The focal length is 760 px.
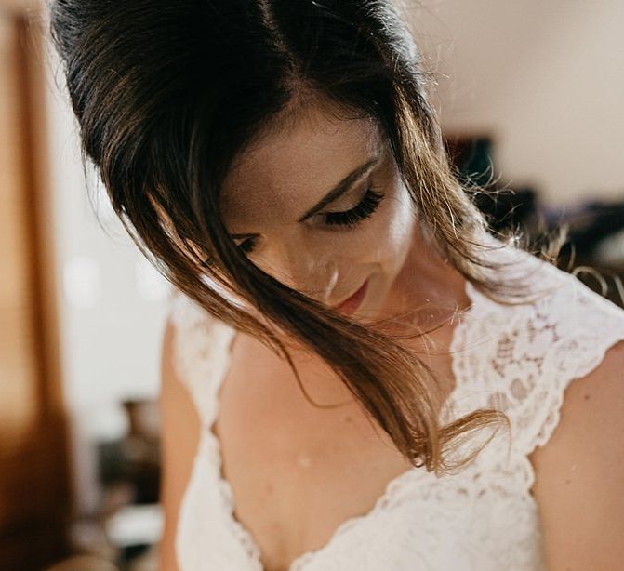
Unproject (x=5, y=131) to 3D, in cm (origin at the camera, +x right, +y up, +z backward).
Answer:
(-100, 50, -249)

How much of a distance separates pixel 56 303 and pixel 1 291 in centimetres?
18

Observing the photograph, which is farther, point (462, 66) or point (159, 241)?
point (462, 66)

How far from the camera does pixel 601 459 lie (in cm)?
60

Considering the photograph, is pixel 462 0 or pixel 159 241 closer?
pixel 159 241

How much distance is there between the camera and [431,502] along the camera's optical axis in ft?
2.34

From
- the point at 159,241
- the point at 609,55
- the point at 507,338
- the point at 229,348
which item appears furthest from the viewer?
the point at 609,55

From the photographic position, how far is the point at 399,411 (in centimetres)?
60

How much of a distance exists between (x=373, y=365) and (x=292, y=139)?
18 centimetres

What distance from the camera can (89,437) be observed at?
107 inches

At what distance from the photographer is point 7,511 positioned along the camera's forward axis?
256 centimetres

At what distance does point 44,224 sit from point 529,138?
1611mm

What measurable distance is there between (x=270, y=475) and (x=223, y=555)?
98 mm

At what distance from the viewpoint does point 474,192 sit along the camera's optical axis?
29.1 inches

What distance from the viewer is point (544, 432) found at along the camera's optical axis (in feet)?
2.10

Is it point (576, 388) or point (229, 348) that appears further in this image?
point (229, 348)

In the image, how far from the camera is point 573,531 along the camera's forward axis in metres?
0.61

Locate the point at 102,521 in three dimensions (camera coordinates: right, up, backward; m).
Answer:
(-0.71, -0.80, -2.58)

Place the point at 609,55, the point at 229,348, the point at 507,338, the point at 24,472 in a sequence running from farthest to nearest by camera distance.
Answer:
the point at 24,472
the point at 609,55
the point at 229,348
the point at 507,338

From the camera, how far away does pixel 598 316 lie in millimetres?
652

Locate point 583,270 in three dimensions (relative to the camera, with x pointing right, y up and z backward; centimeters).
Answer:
(26, 1, -73)

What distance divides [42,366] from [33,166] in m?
0.69

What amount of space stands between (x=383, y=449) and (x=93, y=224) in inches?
76.2
